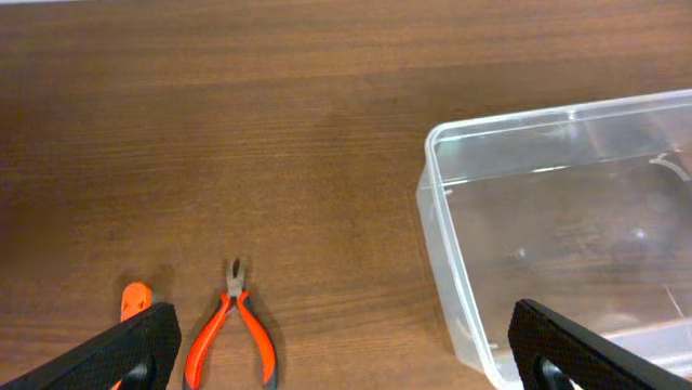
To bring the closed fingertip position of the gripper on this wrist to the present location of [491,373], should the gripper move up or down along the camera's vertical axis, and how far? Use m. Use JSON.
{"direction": "down", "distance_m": 0.069}

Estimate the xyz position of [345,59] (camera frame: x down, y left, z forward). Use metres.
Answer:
(-0.160, 0.003, 0.410)

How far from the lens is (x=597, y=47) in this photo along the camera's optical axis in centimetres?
42.3

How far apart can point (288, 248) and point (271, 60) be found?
0.224 meters

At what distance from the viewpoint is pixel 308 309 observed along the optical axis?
0.307 m

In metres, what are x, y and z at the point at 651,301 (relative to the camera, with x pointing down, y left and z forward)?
(0.095, -0.274, 0.314)

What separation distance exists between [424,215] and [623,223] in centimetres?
20.1

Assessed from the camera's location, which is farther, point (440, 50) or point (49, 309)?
point (440, 50)

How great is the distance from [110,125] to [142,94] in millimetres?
47

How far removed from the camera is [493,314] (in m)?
0.308

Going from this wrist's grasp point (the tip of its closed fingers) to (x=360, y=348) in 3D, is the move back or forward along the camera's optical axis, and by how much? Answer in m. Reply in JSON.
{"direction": "forward", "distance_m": 0.201}

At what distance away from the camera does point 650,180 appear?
0.357 meters

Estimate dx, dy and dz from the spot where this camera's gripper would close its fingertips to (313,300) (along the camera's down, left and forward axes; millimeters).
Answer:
(59, 30, 215)

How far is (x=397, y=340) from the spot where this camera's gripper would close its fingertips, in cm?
22.7

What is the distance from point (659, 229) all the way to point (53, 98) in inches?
25.47

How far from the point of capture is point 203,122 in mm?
376

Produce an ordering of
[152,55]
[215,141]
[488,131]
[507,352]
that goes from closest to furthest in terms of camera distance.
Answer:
[488,131], [507,352], [215,141], [152,55]

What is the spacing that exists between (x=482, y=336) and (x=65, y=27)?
55.6cm

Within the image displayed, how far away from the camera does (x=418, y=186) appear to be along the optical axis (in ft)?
1.072

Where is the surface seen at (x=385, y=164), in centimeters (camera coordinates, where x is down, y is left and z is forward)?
(-3.2, -3.8, 36.0)

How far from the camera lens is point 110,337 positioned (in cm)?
7.2

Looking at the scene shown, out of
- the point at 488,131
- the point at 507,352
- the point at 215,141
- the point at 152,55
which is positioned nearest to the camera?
the point at 488,131

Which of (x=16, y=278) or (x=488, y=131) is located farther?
(x=16, y=278)

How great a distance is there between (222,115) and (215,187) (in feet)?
0.280

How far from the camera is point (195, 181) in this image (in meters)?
0.350

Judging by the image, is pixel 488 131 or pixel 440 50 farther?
pixel 440 50

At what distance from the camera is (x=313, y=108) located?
38.3cm
